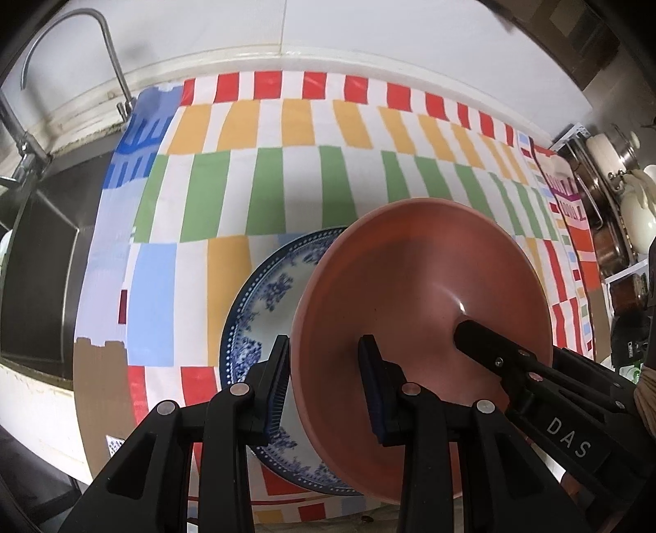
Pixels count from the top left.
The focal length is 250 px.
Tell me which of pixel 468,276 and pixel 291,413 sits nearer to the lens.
Pixel 468,276.
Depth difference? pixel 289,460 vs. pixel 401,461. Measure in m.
0.051 metres.
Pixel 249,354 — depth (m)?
0.160 metres.
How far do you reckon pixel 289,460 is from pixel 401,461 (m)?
0.089 metres.
